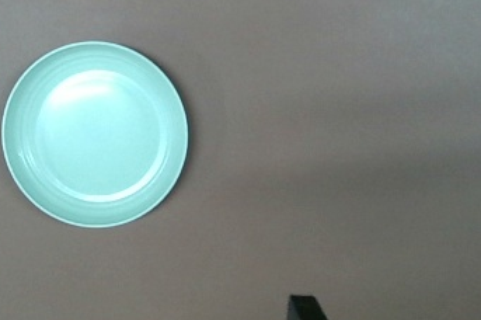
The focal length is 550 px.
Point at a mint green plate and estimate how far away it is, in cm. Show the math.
Position in the image: (94, 118)
Endpoints: (2, 134), (187, 134)
Size in pixels = 187 - 2 = 185 px
Real size ≈ 19.9 cm
Distance from the camera = focal length * real size / size in pixels = 550 * 19.9 / 185 = 59.2 cm
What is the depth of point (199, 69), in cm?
59.4
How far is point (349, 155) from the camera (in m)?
0.595
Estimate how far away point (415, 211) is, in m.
0.598
